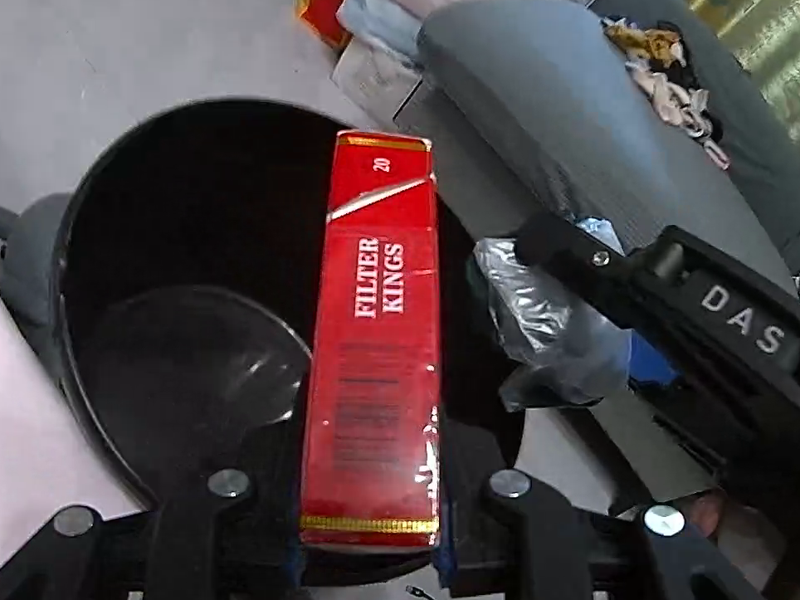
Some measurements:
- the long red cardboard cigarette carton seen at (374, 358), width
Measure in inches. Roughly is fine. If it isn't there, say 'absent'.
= 1
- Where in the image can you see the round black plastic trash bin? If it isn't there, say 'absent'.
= (187, 259)
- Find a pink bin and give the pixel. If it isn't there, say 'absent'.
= absent
